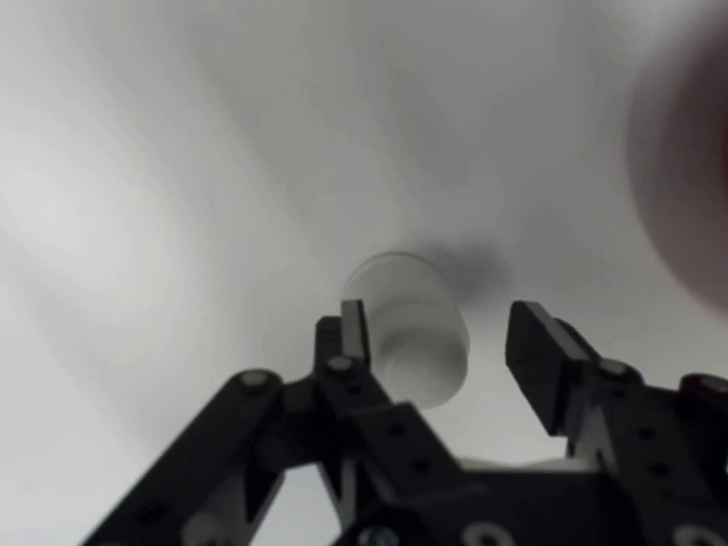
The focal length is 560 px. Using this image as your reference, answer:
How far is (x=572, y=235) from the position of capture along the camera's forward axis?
232 millimetres

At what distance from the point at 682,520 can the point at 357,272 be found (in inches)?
6.34

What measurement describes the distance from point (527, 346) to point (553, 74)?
4.54 inches

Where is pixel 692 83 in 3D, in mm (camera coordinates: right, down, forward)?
(125, -72, 219)

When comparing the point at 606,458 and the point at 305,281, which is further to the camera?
the point at 305,281

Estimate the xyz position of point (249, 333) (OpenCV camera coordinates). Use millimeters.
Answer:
(-50, 26, 239)

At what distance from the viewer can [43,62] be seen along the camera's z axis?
0.700 ft

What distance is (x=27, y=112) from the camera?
21.7 cm

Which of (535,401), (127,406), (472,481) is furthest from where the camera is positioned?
(127,406)

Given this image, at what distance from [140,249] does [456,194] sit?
5.25 inches

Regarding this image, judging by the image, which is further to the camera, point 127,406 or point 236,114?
point 127,406

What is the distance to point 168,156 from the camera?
0.222m

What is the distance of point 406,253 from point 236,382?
13.0 centimetres

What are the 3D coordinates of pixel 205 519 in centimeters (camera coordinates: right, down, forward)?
(-2.4, 3.7, 8.2)

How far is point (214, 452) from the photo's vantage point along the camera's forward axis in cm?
9.5

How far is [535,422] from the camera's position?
0.252 m

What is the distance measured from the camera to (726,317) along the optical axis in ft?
0.792

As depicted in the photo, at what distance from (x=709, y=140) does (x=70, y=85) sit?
251 mm

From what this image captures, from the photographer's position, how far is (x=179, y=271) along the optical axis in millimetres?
232

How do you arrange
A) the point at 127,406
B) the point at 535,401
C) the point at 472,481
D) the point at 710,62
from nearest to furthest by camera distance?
the point at 472,481 < the point at 535,401 < the point at 710,62 < the point at 127,406

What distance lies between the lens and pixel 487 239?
23.2 centimetres

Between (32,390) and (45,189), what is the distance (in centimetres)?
9.2
